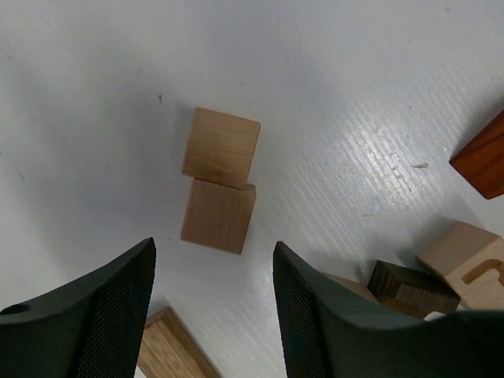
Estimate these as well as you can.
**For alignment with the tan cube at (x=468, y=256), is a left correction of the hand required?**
no

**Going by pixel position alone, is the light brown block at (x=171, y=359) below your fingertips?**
yes

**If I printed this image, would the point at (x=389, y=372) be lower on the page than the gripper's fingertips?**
yes

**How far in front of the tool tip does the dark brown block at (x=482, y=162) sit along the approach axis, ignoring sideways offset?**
roughly 41 millimetres

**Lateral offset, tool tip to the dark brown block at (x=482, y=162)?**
128 millimetres right

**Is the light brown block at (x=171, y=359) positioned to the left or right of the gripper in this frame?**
left

